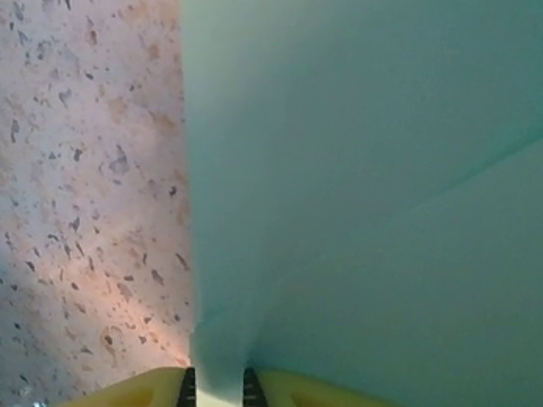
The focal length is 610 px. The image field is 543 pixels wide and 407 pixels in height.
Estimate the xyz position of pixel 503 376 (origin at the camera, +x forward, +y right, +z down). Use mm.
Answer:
(72, 26, 19)

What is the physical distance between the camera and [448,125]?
0.063 meters

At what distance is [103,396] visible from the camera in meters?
0.078

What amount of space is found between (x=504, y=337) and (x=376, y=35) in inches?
1.40

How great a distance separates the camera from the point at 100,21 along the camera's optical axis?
0.279ft

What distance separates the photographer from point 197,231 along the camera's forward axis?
0.291ft

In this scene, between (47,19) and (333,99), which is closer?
(333,99)

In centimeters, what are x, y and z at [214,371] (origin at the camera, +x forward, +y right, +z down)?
(10.0, -0.9, 2.7)

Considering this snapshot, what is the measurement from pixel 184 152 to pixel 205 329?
0.029m

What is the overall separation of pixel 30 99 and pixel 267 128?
49 mm

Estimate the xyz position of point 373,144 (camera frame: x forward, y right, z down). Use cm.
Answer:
(6.8, 1.1, -0.7)

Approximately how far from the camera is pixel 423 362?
0.077m

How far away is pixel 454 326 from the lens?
72mm

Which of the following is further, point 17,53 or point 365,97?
point 17,53

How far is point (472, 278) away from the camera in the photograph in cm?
6.9

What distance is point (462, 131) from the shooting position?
6.3cm

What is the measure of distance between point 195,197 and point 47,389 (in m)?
0.077

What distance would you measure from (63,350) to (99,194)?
4.4cm

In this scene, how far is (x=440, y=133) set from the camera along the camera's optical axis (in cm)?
6.4

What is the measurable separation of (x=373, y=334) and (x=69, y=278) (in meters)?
0.062
